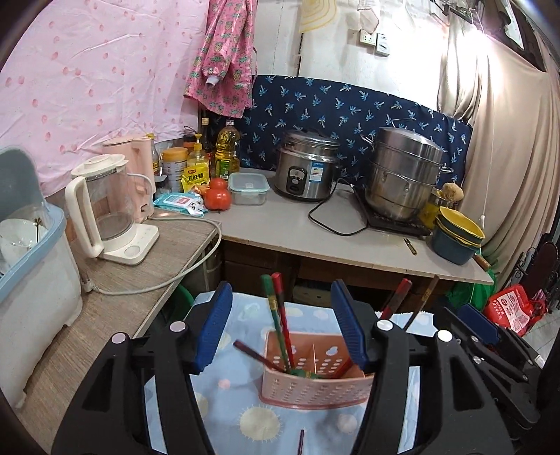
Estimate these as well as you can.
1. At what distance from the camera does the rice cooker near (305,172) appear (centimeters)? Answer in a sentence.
The estimated depth of the rice cooker near (305,172) from the camera is 77 centimeters.
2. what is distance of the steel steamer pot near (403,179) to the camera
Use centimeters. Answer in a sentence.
The camera is separated from the steel steamer pot near (403,179) by 63 centimeters.
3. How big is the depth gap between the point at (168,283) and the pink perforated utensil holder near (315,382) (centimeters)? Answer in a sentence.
The difference in camera distance, the point at (168,283) minus the pink perforated utensil holder near (315,382), is 18 centimeters.
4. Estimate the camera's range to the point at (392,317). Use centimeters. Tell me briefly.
The depth of the point at (392,317) is 43 centimeters.
